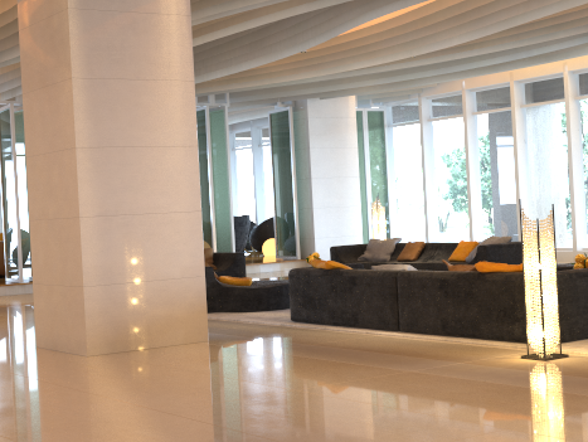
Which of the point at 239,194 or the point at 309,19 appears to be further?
the point at 239,194

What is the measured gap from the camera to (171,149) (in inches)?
416

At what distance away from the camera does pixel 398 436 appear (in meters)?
5.79

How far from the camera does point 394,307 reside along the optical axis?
1048 cm

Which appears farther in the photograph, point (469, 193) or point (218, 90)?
point (469, 193)

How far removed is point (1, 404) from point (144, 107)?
145 inches

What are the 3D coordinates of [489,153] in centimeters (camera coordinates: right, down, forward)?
(394, -137, 2251)

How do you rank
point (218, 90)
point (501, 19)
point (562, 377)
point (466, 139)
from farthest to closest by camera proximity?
1. point (466, 139)
2. point (218, 90)
3. point (501, 19)
4. point (562, 377)

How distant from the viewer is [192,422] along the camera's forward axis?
21.4ft

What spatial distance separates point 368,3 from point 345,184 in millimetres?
10176

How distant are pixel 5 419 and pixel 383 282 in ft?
14.9

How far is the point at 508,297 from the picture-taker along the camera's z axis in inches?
363

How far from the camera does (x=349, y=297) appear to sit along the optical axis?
11054mm

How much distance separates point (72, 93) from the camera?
1002 centimetres

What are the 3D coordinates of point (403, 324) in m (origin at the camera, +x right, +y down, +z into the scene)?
(1.02, 0.96, 10.37)

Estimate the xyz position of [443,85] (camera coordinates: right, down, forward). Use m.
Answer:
(3.12, -2.83, 23.20)

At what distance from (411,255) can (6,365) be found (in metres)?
9.08

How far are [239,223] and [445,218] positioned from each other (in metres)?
5.02

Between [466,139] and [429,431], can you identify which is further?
[466,139]

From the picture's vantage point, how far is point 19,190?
68.2ft

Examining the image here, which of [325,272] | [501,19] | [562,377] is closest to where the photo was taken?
[562,377]

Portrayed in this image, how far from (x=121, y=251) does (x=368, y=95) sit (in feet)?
49.0

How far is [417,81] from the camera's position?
2133 cm
